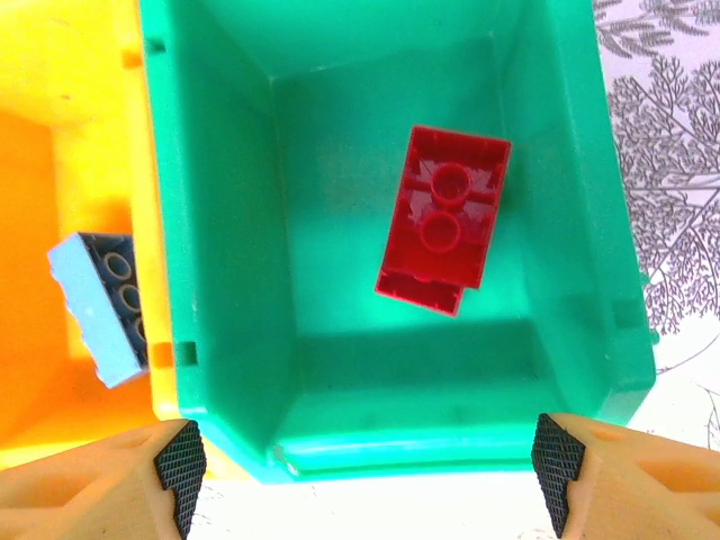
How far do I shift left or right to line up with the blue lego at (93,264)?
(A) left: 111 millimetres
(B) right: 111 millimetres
(A)
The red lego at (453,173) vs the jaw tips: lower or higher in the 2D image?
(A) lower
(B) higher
(B)
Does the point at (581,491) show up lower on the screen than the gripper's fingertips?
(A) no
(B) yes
(B)
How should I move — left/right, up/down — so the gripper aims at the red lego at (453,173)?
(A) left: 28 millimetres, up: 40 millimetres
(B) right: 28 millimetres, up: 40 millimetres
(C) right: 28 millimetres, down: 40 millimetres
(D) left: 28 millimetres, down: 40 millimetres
(B)
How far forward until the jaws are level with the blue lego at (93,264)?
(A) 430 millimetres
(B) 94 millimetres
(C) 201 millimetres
(B)
